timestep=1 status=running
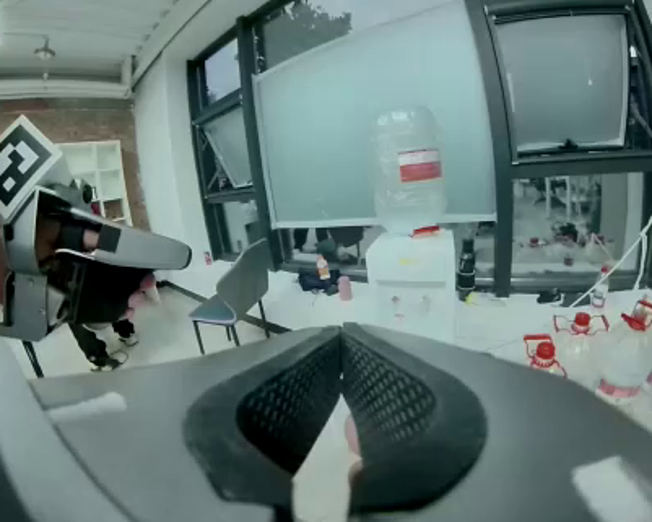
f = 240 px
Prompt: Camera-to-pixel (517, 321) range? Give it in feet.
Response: 3.3

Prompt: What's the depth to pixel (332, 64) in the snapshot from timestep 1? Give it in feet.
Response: 4.1

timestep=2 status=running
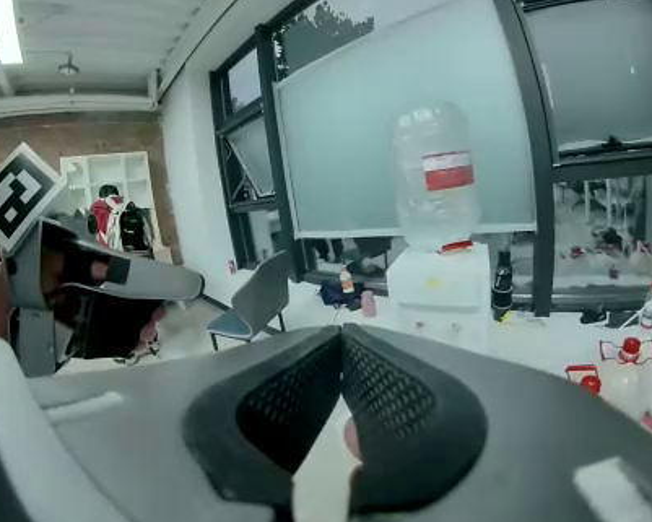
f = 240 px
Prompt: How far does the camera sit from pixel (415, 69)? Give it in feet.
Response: 3.2

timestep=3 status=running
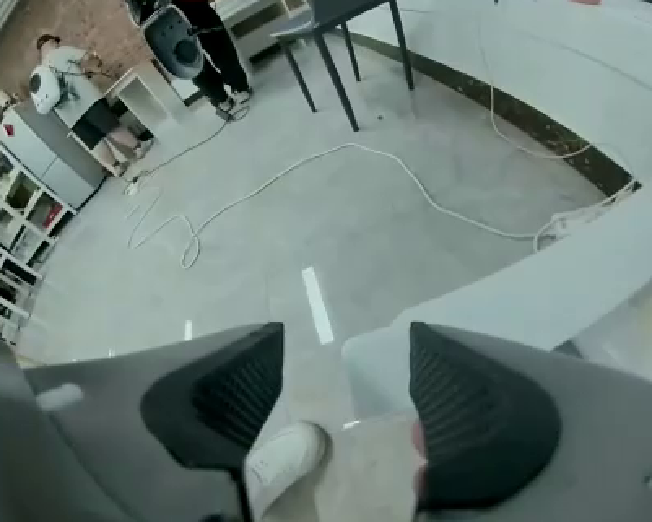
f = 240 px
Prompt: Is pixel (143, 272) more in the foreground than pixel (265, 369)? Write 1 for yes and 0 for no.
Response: 0

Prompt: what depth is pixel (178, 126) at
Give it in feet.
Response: 6.6

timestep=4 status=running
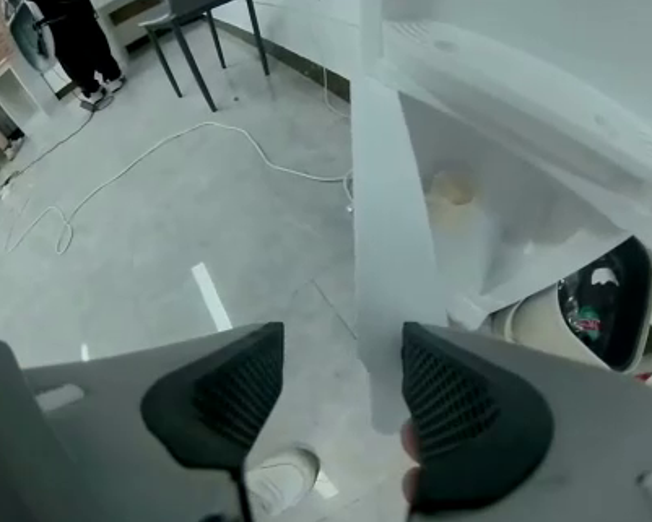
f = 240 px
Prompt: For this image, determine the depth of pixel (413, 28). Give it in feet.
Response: 0.4

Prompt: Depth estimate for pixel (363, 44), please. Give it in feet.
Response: 0.5

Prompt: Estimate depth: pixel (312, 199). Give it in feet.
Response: 2.0

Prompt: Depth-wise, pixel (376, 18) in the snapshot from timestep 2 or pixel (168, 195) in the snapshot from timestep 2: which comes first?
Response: pixel (376, 18) in the snapshot from timestep 2

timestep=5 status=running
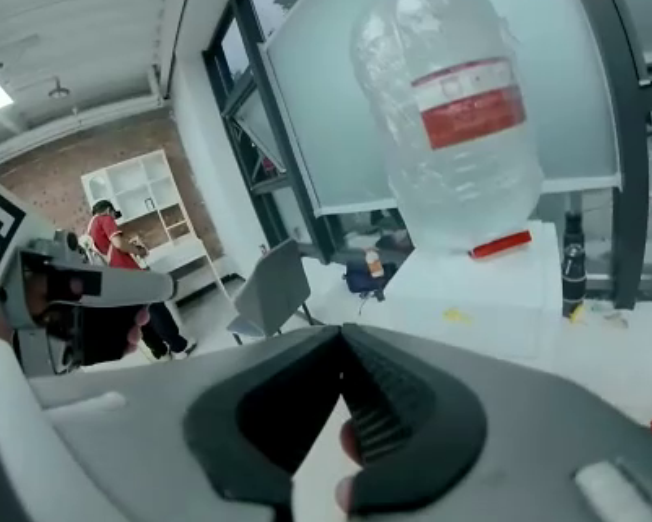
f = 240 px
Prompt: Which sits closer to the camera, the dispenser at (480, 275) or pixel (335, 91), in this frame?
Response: dispenser at (480, 275)

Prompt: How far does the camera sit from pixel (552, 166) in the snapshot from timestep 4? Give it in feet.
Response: 0.3

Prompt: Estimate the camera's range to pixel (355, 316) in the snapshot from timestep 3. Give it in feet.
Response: 1.8

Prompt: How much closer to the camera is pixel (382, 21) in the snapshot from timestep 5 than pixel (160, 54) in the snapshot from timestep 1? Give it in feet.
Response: 5.0

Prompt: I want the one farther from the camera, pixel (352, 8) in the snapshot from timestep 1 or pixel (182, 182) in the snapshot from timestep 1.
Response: pixel (182, 182) in the snapshot from timestep 1

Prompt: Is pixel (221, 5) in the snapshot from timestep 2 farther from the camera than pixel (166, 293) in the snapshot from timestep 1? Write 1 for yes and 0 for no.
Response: 0

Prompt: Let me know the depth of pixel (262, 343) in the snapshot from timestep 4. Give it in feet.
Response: 0.3

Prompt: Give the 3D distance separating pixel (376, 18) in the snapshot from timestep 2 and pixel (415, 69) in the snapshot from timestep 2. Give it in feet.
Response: 1.5

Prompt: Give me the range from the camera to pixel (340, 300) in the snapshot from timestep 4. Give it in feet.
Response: 1.7

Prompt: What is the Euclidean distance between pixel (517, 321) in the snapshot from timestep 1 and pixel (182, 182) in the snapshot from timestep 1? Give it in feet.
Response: 9.5

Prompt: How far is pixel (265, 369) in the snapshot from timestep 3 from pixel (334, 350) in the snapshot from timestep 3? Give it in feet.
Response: 1.4

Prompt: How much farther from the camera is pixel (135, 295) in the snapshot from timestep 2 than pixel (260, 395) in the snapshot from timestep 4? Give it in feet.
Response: 0.2

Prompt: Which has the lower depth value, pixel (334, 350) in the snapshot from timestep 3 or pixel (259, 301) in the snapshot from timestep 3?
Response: pixel (334, 350) in the snapshot from timestep 3

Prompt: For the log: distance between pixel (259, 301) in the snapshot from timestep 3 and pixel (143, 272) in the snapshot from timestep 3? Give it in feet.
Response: 2.3

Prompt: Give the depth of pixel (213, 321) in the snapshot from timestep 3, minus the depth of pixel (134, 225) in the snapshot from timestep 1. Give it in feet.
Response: -6.7

